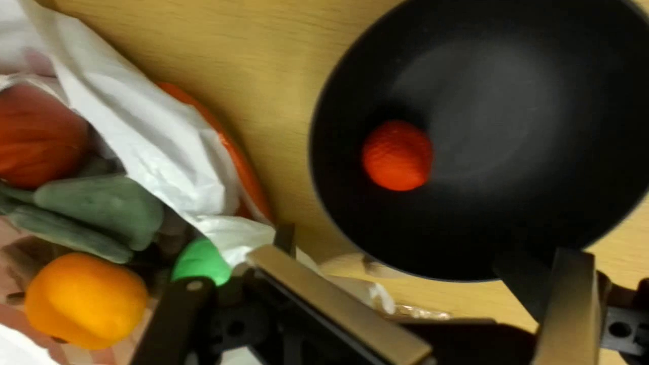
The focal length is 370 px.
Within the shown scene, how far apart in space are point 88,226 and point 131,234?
0.03m

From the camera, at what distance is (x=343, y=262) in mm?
339

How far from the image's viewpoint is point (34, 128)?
23.2 centimetres

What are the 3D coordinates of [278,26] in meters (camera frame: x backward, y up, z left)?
(-0.231, 0.099, 0.030)

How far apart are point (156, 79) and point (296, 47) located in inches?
4.18

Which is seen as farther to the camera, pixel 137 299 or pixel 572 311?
pixel 137 299

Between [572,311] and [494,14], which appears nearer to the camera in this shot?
[572,311]

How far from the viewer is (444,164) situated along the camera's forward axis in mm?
256

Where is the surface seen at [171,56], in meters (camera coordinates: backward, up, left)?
(-0.253, 0.087, 0.105)

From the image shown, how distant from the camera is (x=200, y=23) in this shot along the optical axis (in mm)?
238

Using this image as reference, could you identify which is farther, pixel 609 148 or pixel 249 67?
pixel 249 67

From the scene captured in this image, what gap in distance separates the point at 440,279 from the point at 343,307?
14.6cm

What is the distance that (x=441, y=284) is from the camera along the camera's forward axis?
338 millimetres

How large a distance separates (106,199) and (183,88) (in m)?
0.09

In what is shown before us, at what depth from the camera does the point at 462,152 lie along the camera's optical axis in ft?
0.82

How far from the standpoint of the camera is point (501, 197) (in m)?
0.25

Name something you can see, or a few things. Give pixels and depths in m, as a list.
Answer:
- orange fruit [86,301]: 0.237 m
- red ball [397,155]: 0.218 m

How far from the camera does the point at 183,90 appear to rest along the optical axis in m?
0.27
